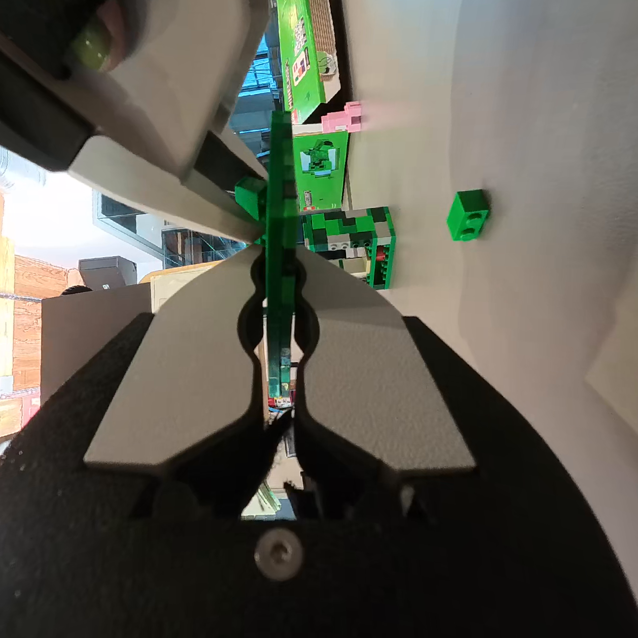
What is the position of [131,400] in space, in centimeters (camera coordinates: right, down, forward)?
(-3.5, 1.5, 7.2)

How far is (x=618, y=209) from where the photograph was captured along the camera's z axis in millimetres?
82

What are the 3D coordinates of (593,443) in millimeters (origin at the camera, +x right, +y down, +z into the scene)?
(62, 27, 102)

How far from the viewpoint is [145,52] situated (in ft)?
0.267

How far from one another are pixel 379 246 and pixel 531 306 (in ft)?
0.623

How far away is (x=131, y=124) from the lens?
8.8 cm

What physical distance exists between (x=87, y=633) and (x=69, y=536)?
0.047 ft

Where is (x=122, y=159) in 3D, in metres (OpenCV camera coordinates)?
(-0.048, -0.039, 0.089)

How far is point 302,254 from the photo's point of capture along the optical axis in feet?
0.394

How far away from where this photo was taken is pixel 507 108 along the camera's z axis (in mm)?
116

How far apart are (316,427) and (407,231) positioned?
201 mm

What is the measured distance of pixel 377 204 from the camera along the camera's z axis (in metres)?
0.347

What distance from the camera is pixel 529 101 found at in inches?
4.13

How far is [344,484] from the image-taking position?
75 mm

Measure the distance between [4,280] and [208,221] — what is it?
361.1 centimetres

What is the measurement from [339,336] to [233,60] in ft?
0.225

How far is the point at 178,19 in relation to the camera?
79 mm
